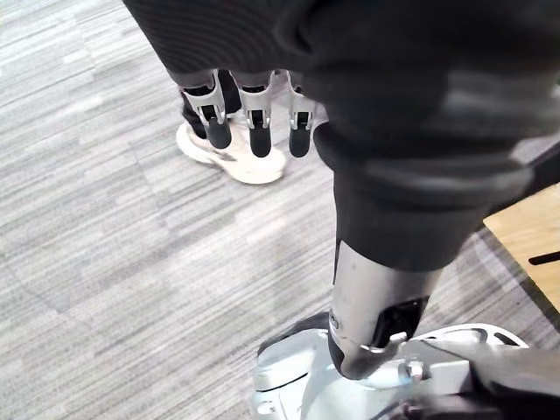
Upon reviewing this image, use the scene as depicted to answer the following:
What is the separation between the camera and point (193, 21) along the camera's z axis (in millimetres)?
63

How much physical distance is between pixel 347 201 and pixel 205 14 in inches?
2.11

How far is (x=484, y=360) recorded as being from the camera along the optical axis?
4.80 inches

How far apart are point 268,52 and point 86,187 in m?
0.819

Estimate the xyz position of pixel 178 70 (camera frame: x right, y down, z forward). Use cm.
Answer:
(-3.6, -4.8, 8.7)

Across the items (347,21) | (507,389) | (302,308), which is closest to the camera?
(347,21)

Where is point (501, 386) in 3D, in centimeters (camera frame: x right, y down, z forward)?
(8.2, 6.4, 10.1)

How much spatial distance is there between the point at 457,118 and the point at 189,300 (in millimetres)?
624

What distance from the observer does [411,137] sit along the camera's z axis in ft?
0.160

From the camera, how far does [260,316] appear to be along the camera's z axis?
0.570 meters

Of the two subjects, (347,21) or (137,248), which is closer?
(347,21)

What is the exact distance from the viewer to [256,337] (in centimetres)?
55.5

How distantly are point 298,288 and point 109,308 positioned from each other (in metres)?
0.416

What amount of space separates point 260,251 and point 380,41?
59.5 cm

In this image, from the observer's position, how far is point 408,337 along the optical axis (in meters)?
0.090

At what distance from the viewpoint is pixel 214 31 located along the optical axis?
0.065 metres

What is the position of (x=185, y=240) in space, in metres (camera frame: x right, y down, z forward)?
(-0.243, 0.052, 0.634)

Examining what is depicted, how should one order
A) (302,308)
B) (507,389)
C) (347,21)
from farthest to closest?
(302,308) > (507,389) > (347,21)

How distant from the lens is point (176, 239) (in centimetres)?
63.5

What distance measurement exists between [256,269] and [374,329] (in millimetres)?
536

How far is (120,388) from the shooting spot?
0.524 metres

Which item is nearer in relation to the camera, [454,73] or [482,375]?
[454,73]

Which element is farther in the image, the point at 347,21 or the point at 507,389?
the point at 507,389
